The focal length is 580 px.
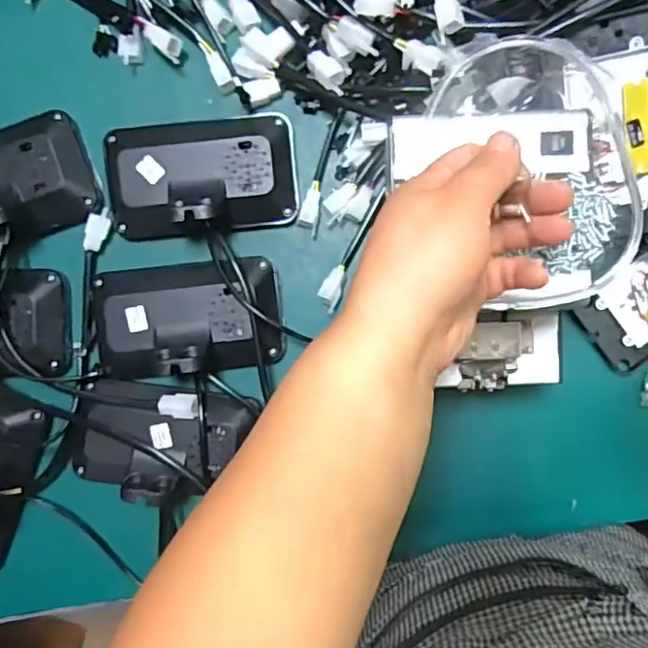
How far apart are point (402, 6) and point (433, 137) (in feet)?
0.453

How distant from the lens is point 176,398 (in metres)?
0.492

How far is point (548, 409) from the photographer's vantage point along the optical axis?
49.2 cm

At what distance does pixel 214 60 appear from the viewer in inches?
20.03

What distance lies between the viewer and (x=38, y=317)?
0.511 metres

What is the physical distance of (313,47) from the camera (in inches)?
19.32

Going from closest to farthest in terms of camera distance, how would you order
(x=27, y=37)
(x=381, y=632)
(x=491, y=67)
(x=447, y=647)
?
(x=447, y=647), (x=381, y=632), (x=491, y=67), (x=27, y=37)

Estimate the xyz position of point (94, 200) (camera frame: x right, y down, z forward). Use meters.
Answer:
(-0.194, -0.104, 0.517)

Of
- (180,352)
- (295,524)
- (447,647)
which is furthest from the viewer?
(180,352)

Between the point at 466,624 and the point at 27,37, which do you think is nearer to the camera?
the point at 466,624

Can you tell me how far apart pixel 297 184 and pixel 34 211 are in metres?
0.225

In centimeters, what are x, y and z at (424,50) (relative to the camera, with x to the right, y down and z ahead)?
(7.7, -20.3, 43.9)

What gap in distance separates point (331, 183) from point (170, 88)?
0.548 feet

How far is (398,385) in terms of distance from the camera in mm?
249

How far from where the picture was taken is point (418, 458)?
0.272 m

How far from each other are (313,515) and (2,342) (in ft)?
1.212

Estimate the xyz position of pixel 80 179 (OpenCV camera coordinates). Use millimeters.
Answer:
(-204, -121, 514)

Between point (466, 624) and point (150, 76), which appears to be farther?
point (150, 76)

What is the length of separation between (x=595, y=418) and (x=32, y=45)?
603mm

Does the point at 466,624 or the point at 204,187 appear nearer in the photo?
the point at 466,624

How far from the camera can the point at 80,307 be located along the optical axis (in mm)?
529

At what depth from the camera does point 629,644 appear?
256 millimetres

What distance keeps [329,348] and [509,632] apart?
0.600 feet
